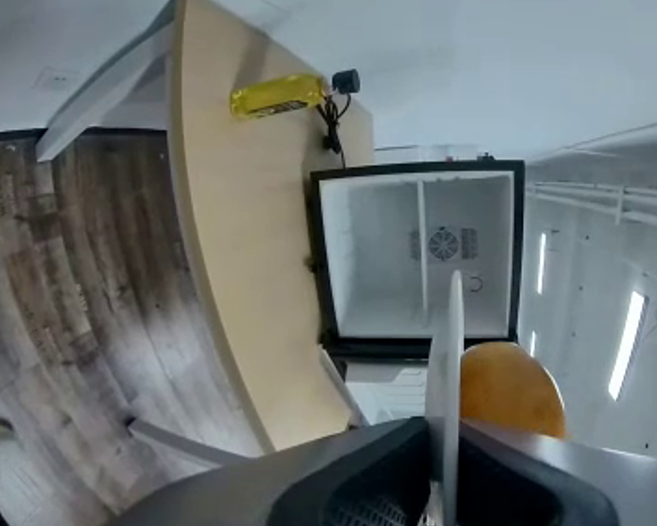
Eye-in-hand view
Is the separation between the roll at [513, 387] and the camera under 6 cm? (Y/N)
N
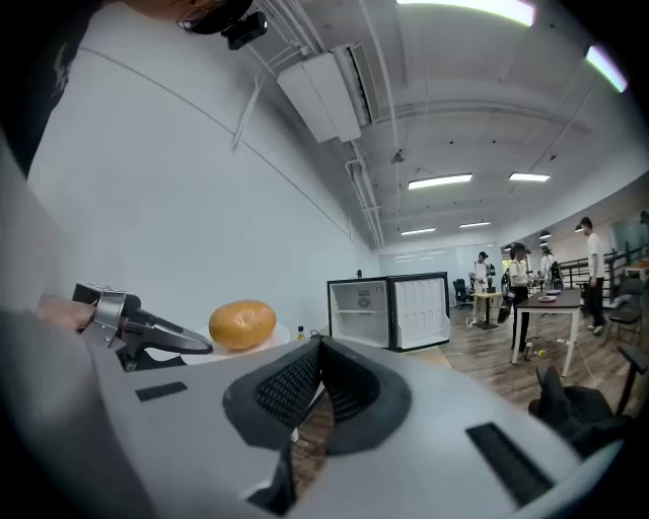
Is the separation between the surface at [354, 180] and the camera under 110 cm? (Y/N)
N
